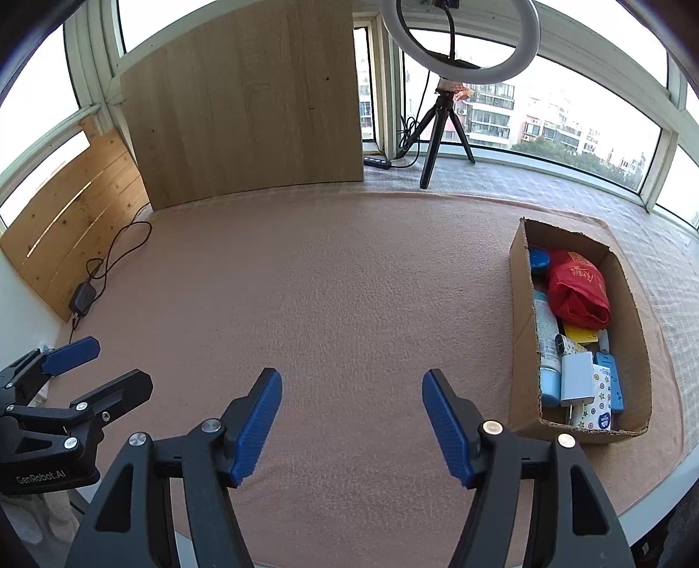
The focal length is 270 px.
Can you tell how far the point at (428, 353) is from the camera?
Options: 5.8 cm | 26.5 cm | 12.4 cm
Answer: 26.5 cm
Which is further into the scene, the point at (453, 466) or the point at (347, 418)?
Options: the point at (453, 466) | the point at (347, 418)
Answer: the point at (347, 418)
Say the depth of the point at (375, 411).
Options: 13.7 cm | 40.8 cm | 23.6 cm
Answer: 23.6 cm
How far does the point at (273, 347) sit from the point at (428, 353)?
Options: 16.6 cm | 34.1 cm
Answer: 16.6 cm
